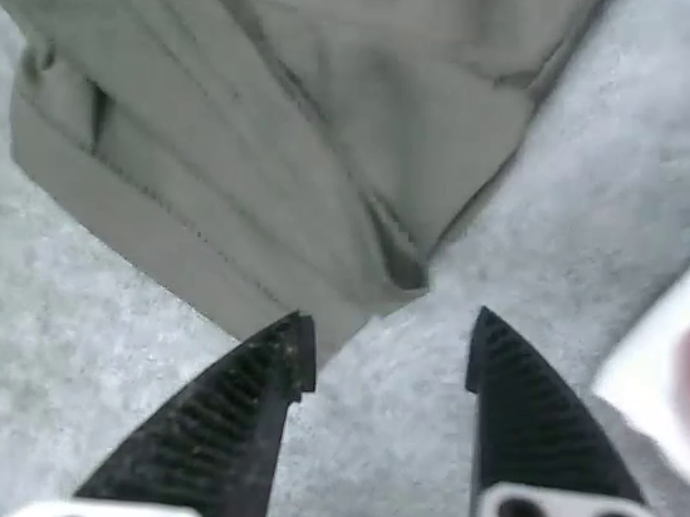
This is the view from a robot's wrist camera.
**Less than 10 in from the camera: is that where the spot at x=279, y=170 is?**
Yes

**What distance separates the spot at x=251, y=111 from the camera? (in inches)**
6.5 in from the camera.

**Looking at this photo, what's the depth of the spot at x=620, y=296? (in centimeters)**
About 18.6 cm.

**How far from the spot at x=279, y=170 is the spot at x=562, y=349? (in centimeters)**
11.1 cm or so.

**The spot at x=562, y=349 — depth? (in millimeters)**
Somewhere near 192 mm.

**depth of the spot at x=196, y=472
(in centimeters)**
The depth is 8.7 cm.

